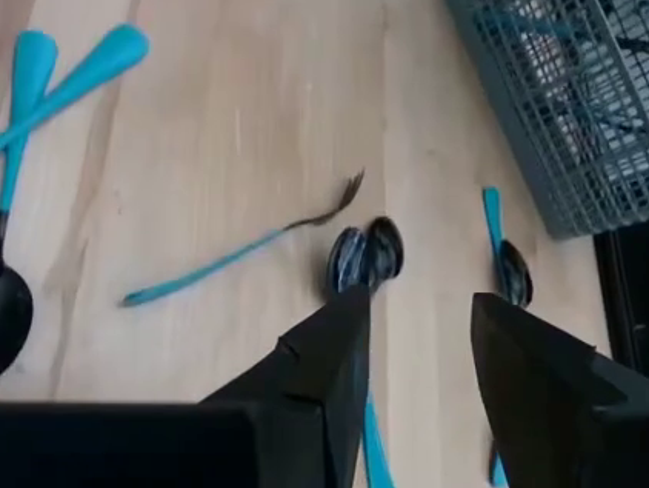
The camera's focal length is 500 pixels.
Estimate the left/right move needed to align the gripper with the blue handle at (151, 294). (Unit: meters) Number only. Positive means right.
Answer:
-0.125
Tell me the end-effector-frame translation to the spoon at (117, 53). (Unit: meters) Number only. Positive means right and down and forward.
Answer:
[-0.156, -0.043, 0.193]
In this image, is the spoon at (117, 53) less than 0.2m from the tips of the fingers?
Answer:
No.
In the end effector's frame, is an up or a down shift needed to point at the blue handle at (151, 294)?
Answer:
down
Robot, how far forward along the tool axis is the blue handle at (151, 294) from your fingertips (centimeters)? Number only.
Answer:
12.3
